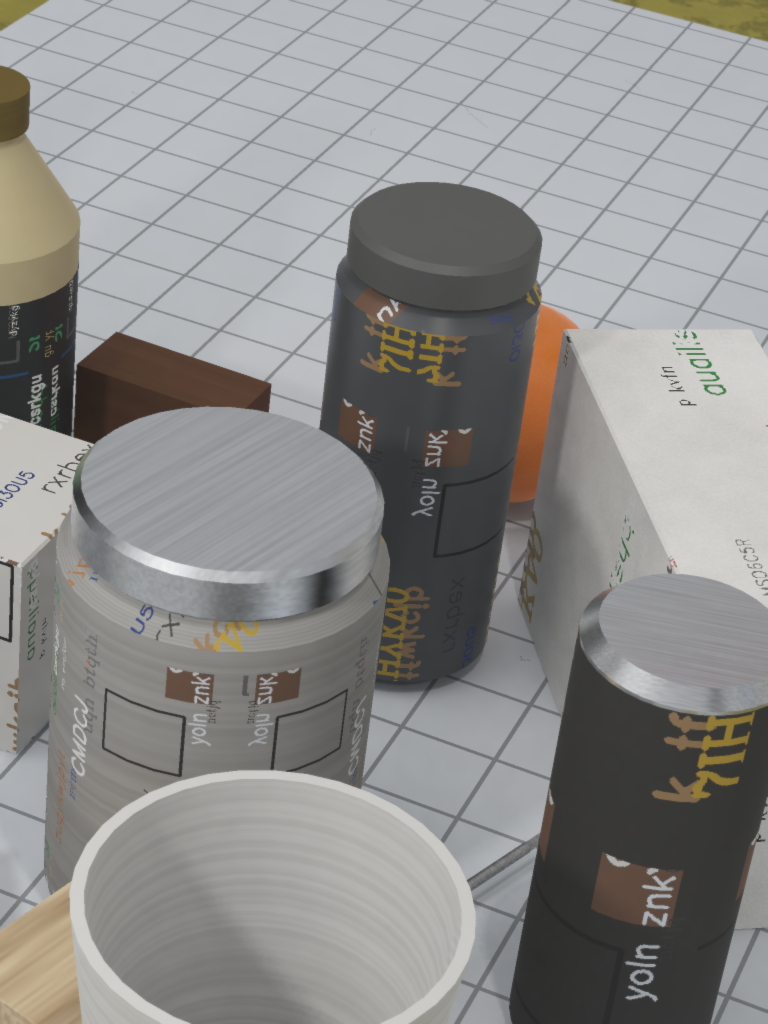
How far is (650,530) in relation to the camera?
2.247 feet

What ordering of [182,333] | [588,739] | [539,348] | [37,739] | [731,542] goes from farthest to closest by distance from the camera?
[182,333] → [539,348] → [37,739] → [731,542] → [588,739]

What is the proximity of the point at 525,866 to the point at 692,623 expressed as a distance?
0.486 ft

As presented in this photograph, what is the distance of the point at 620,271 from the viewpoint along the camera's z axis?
1.03 meters

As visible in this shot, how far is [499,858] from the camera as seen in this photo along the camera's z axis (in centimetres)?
70.4

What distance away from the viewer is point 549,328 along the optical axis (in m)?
0.84

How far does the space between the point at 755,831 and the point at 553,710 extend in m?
0.17

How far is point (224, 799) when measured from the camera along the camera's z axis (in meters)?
0.56

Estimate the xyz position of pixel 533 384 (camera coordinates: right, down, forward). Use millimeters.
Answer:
(50, -42, 830)

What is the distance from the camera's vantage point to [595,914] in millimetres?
612

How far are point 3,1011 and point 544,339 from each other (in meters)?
0.33

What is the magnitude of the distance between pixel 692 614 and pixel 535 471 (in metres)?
0.25

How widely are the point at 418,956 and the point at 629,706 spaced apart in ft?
0.25

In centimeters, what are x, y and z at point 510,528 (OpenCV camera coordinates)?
(4.4, 0.6, 86.0)

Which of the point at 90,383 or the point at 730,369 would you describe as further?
the point at 90,383

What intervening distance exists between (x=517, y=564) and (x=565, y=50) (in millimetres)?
442

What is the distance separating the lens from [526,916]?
25.32 inches

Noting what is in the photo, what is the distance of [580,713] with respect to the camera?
0.59m

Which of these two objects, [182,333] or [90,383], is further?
[182,333]

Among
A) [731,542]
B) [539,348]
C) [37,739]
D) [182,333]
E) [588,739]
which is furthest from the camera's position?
[182,333]

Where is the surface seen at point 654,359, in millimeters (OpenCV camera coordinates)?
(82, -46, 756)

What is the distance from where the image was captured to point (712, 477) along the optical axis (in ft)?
2.31
